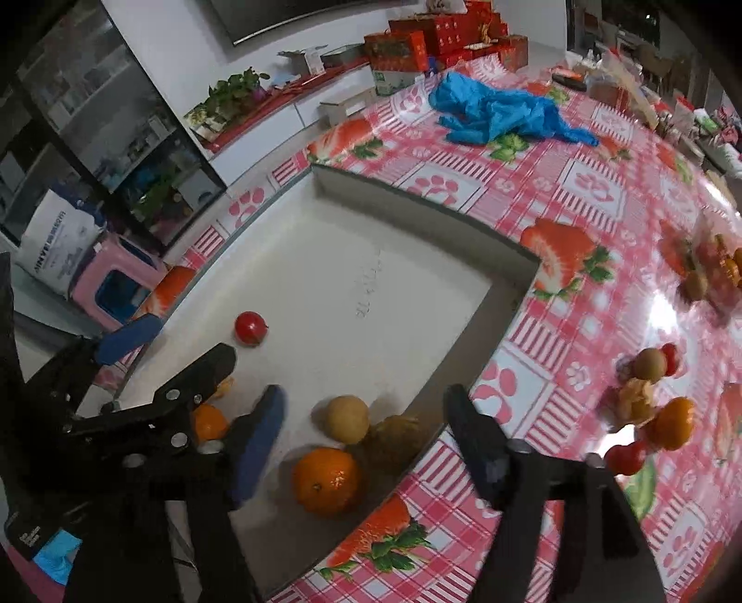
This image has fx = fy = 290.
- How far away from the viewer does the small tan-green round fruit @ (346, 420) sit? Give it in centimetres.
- 14.2 centimetres
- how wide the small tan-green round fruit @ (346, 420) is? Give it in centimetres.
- 2.3 centimetres
